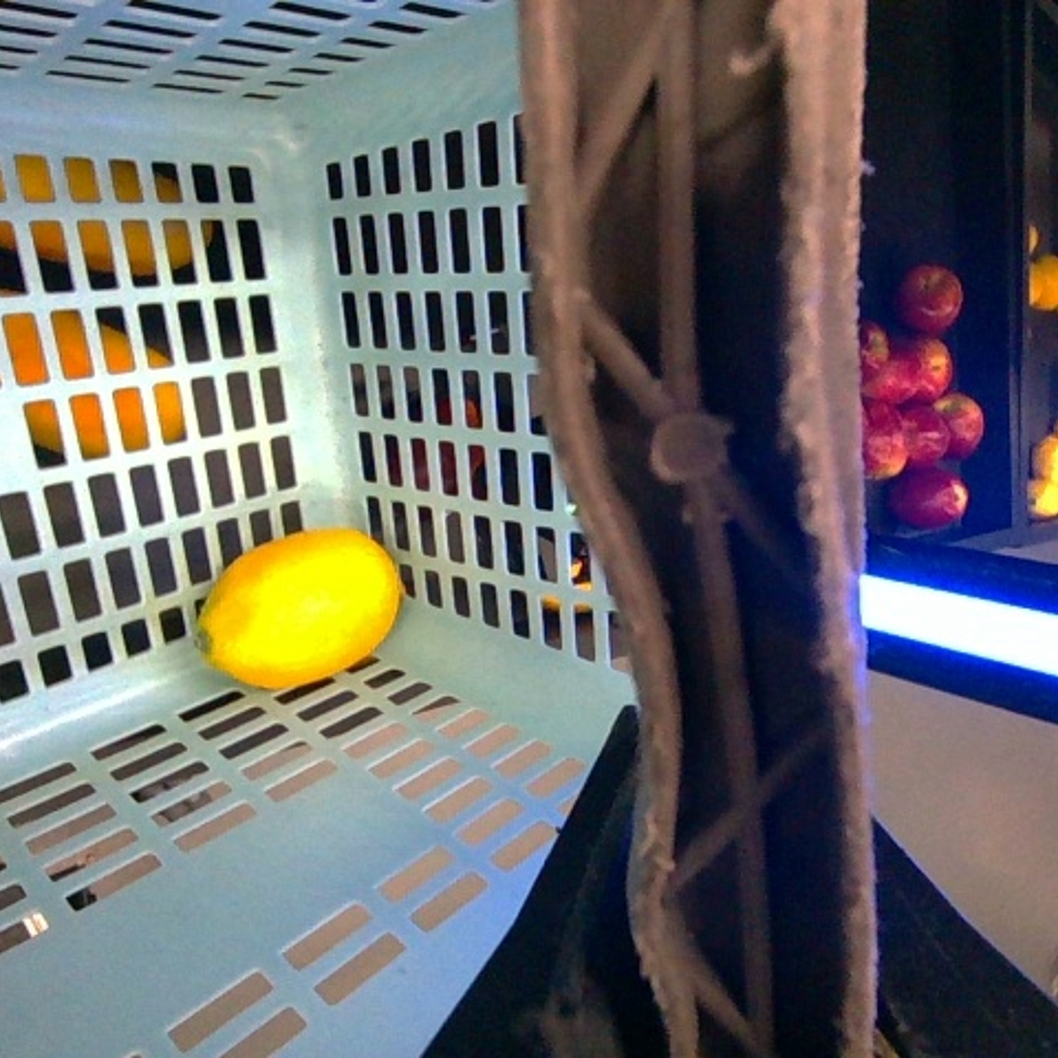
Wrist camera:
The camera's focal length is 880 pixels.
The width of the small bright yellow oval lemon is 8cm.
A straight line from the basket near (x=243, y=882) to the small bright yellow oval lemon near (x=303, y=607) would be 11cm long.
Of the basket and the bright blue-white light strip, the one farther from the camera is the bright blue-white light strip.
